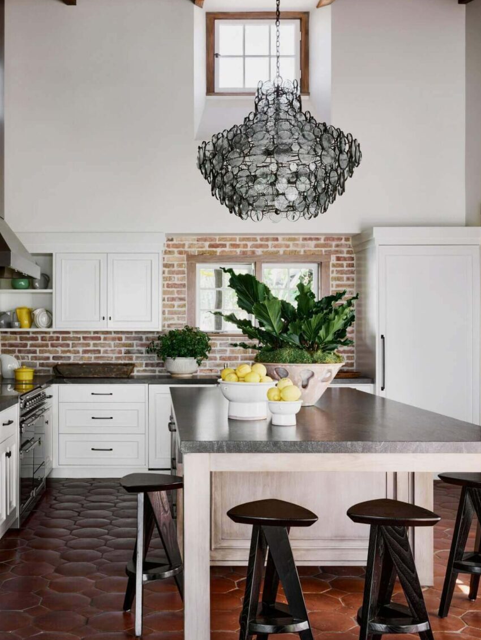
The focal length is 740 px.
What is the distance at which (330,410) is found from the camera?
13.0 ft

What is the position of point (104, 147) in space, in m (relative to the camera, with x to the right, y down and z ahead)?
(-1.32, -1.68, 7.10)

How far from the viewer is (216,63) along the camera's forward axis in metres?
7.61

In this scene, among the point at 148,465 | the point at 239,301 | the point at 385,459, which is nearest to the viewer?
the point at 385,459

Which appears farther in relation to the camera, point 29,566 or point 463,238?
point 463,238

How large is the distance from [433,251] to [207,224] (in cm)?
214

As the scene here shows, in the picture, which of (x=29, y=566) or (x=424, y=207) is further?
(x=424, y=207)

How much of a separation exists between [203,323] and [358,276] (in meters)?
1.65

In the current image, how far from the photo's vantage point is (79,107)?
23.2 ft

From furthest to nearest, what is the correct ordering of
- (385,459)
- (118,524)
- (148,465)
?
(148,465) → (118,524) → (385,459)

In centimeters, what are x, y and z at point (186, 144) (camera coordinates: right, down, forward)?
(-53, -171, 714)

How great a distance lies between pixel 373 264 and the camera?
6848 mm

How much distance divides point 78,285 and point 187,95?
6.95 ft

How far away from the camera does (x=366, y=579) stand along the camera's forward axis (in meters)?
2.90

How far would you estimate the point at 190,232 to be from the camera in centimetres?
724

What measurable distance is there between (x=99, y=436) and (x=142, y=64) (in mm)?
3593

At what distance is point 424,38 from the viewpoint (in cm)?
721

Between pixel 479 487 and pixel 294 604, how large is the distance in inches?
44.2

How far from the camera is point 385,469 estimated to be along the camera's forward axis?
2.94m

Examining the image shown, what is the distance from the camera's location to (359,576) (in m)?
4.25

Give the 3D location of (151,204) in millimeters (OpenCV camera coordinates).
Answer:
(-865, -1123, 7127)

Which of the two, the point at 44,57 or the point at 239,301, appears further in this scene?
the point at 44,57

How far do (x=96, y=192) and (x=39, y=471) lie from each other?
272 centimetres
